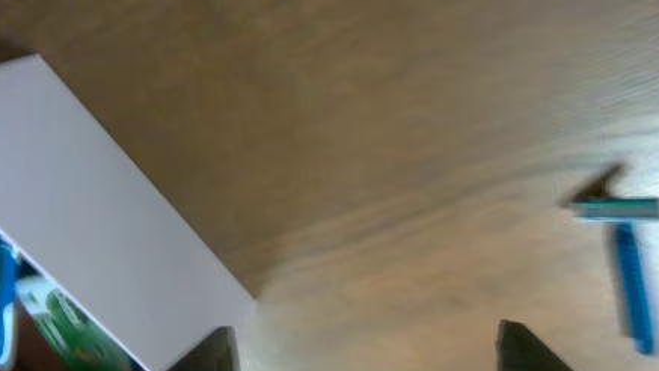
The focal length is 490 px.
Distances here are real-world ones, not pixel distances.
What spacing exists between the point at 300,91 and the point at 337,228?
0.084 m

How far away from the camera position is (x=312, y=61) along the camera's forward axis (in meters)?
0.246

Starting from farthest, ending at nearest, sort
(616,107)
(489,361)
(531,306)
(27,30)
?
(489,361) > (531,306) > (27,30) > (616,107)

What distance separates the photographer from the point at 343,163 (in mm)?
269

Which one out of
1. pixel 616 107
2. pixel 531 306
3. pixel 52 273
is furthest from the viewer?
pixel 531 306

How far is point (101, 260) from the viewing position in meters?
0.233

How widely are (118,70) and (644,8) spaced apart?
0.858ft

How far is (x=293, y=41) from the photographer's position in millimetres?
243

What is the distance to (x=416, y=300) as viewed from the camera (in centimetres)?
30.3

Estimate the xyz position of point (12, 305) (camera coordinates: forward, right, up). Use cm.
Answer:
(30.6, -19.1, -7.2)

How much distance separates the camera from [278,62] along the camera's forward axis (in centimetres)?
24.9

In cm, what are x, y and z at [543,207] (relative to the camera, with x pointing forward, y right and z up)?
(26.3, 11.8, -1.2)

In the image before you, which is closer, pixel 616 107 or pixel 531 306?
pixel 616 107

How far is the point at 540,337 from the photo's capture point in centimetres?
30.3

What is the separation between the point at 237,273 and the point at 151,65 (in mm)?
135

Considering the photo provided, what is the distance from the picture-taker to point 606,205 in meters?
0.244

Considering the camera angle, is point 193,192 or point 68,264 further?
point 193,192

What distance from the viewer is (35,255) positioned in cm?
20.6

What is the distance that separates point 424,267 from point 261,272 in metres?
0.101

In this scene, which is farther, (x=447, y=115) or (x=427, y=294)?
(x=427, y=294)

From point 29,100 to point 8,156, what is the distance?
0.126 ft

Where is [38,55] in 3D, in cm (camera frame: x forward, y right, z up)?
(26.6, -15.5, 7.0)

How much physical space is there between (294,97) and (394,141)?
0.057 m
